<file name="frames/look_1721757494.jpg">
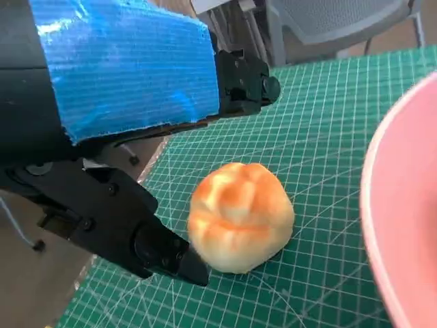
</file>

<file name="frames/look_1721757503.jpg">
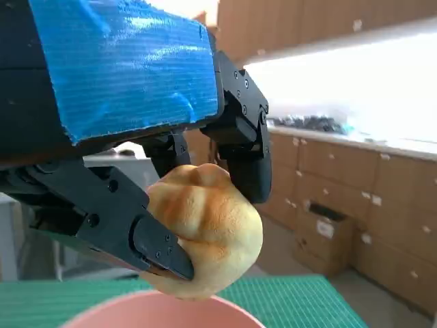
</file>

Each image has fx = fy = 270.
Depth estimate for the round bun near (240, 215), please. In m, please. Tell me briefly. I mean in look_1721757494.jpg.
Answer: Maybe 0.169 m.
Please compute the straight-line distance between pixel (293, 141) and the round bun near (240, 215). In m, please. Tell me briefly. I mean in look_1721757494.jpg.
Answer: roughly 0.118 m
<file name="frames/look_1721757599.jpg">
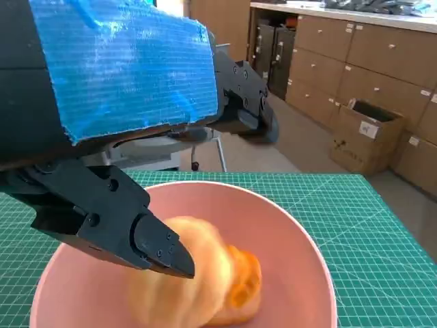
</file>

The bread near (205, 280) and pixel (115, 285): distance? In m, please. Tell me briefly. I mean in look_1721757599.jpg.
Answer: Roughly 0.100 m in a straight line.
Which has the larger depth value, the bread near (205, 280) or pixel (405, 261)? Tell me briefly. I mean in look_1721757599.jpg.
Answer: The more distant is pixel (405, 261).
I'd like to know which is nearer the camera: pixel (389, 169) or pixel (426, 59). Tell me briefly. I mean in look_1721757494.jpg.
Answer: Pretty sure it's pixel (389, 169).
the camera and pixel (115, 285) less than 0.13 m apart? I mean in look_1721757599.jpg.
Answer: no
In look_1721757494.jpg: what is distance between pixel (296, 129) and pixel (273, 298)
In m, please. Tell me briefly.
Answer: Looks like 0.158 m.
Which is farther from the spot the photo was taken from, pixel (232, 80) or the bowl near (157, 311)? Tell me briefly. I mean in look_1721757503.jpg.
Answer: Farther: the bowl near (157, 311)
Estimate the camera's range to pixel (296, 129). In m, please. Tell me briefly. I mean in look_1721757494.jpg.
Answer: It's about 0.264 m away.
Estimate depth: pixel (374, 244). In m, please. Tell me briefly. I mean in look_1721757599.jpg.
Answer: I'd say 0.336 m.
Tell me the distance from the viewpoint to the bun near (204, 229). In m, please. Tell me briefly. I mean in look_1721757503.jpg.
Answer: Somewhere near 0.141 m.
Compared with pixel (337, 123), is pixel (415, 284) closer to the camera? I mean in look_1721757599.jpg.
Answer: yes
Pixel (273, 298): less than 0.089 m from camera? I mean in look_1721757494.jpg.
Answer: no
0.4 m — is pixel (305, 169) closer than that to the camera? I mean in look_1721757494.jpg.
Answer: yes
